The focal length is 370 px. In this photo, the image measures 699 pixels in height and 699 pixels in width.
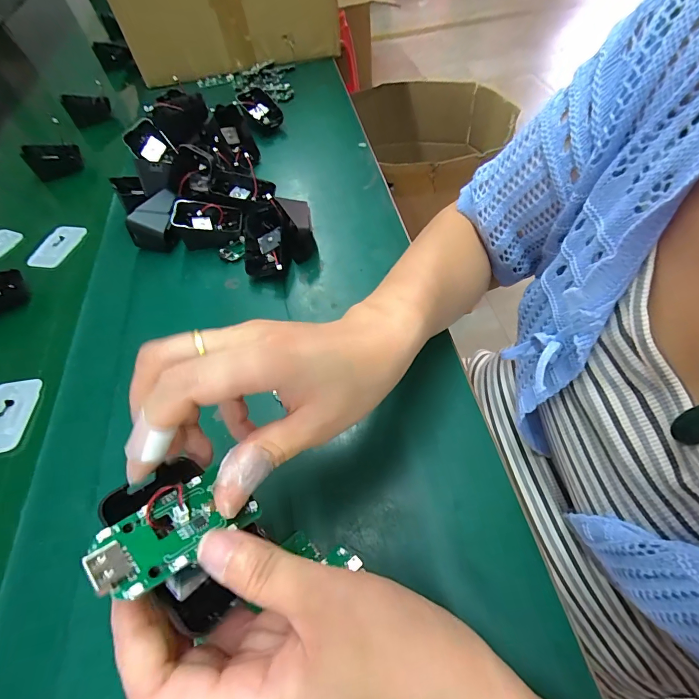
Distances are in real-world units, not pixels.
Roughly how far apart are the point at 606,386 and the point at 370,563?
0.570ft

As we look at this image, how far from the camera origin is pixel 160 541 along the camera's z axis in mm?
145

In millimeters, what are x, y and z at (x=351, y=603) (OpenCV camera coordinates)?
(1, 87, 128)

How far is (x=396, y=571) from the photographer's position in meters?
0.229

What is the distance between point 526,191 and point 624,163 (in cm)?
6.5

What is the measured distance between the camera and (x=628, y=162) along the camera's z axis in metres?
0.189

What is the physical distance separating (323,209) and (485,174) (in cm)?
20.9

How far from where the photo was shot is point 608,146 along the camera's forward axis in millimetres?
196

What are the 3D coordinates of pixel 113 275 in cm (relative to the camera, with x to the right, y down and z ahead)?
(-26.1, -8.2, 41.3)

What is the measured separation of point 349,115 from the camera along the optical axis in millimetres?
599

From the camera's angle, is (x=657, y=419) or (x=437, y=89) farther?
(x=437, y=89)

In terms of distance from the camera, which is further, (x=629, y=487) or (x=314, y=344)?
(x=629, y=487)

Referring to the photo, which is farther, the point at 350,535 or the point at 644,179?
the point at 350,535

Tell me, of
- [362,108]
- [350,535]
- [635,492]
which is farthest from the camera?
[362,108]

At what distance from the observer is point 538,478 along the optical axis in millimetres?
293

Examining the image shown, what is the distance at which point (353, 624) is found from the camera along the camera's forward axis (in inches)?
4.88

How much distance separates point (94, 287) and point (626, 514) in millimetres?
499

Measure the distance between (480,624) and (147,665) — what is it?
169 millimetres

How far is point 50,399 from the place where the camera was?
0.326m

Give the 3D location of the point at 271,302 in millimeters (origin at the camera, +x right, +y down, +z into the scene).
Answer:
(-78, -47, 373)

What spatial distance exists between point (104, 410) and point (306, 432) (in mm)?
235

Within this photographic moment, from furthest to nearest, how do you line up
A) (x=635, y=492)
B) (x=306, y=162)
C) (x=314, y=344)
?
1. (x=306, y=162)
2. (x=635, y=492)
3. (x=314, y=344)

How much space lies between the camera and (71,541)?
254 millimetres
